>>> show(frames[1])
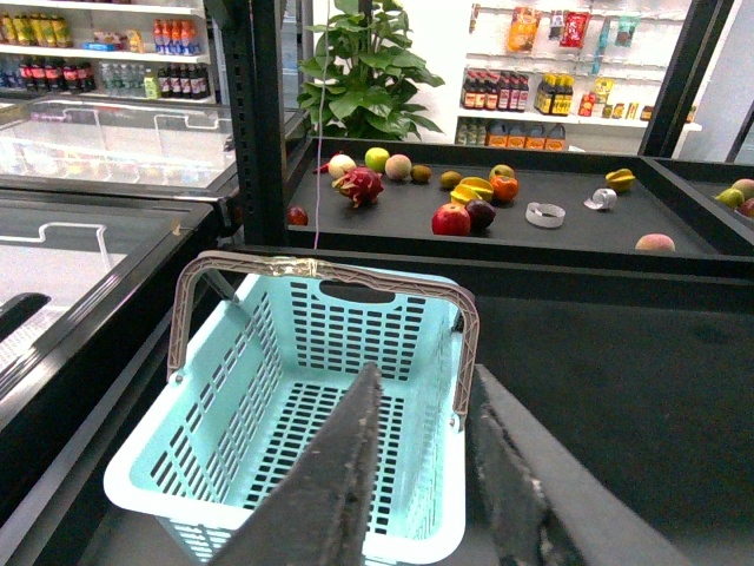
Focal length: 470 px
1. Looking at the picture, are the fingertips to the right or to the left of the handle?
right
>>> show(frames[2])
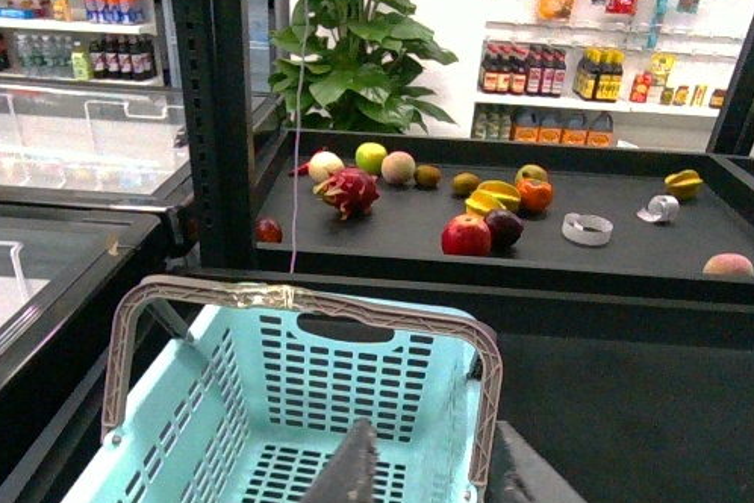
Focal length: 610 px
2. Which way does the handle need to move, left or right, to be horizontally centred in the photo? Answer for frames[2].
right
